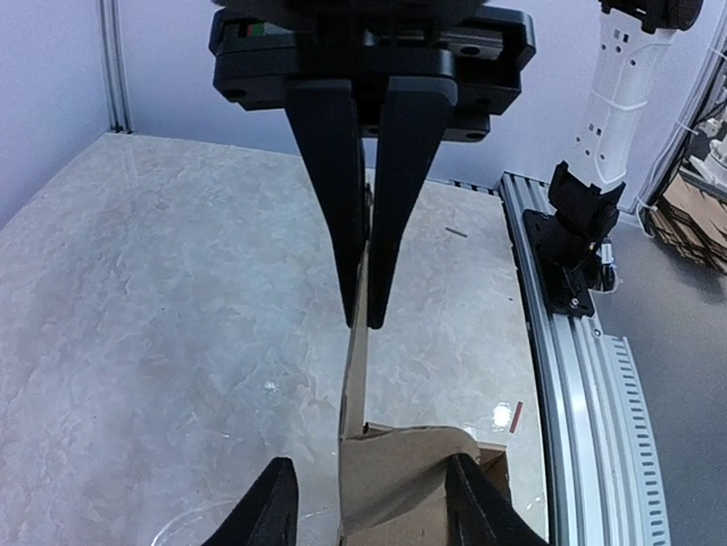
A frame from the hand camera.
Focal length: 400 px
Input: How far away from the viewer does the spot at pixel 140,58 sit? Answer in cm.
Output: It's 56.4 cm away.
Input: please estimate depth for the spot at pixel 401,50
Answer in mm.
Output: Around 97 mm.
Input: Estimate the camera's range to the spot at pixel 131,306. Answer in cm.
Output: About 36.3 cm from the camera.
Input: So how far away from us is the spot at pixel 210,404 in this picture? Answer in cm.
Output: Roughly 31.0 cm from the viewpoint.
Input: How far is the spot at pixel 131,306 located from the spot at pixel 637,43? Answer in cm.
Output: My estimate is 55.2 cm.
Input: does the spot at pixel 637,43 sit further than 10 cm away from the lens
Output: yes
